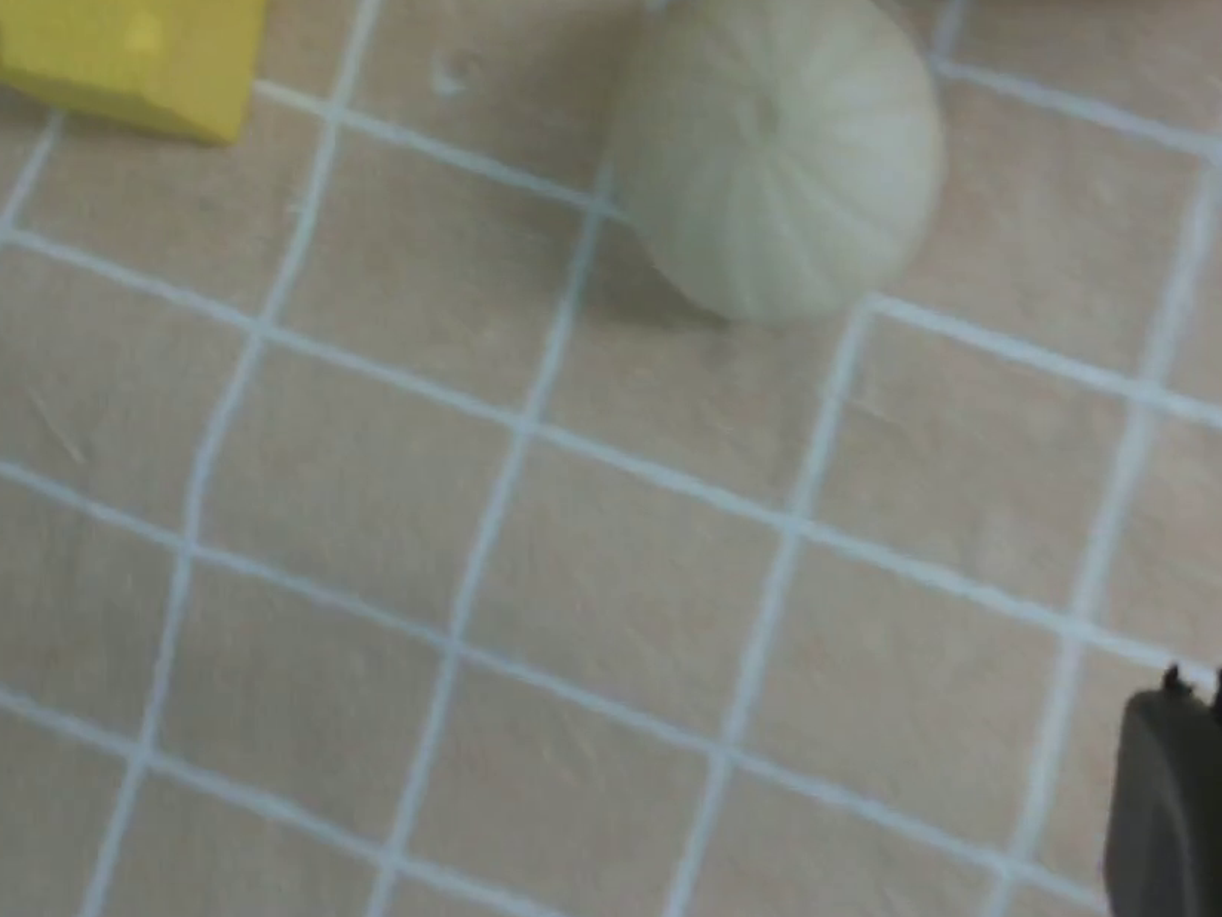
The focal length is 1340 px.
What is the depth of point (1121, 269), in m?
0.21
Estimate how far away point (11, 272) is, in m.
0.24
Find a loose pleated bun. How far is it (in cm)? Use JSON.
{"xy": [777, 141], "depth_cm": 18.4}
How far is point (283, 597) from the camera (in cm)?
22.8
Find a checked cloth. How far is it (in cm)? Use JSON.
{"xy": [362, 502], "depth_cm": 22.5}
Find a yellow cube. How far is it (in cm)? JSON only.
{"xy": [117, 22], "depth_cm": 20.1}
